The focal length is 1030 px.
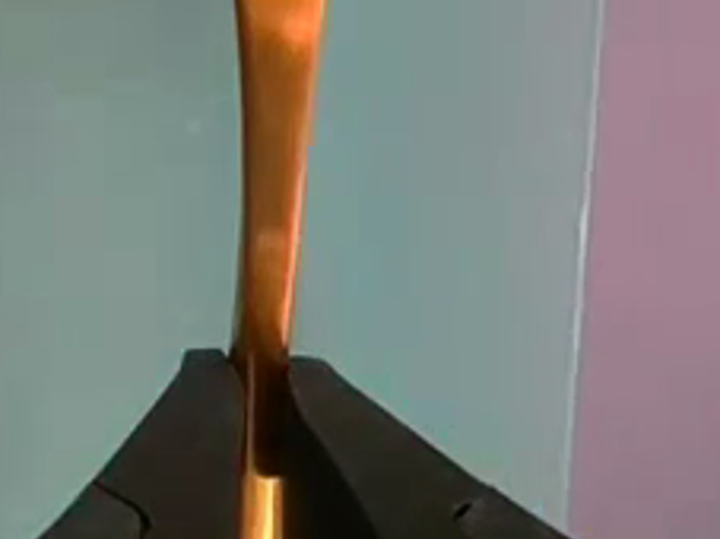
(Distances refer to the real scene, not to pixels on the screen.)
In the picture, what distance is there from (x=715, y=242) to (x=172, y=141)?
0.445 feet

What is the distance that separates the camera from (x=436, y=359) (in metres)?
0.218

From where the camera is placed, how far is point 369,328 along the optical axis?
206 millimetres

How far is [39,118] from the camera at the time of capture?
158 mm

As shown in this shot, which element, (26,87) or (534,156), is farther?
(534,156)

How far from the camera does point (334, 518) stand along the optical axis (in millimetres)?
78

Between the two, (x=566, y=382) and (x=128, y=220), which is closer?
(x=128, y=220)

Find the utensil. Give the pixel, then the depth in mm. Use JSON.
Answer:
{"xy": [274, 17], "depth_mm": 88}

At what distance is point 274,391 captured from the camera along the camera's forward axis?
9.8cm

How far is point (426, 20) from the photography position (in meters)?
0.191

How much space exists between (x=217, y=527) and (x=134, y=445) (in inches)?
0.61

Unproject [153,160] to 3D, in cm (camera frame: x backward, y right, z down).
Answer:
(-17.1, -3.5, -1.9)

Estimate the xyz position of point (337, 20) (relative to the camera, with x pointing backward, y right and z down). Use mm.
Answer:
(-181, -4, -44)

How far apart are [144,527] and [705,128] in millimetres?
196

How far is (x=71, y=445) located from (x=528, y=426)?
0.105m

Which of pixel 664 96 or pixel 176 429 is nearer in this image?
pixel 176 429

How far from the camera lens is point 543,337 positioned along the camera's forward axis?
9.12 inches

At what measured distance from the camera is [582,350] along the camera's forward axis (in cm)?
23.9
